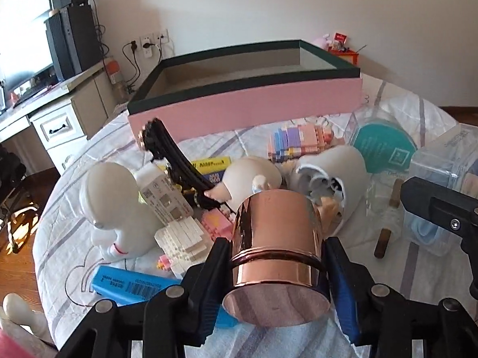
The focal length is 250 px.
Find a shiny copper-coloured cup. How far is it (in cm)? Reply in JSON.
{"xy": [277, 279], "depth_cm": 8.2}
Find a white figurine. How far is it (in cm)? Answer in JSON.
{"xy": [126, 226], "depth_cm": 14.0}
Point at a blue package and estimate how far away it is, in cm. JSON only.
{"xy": [122, 286], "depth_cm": 12.2}
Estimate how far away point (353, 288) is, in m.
0.075
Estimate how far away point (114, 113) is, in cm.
110.3
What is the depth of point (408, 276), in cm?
13.0
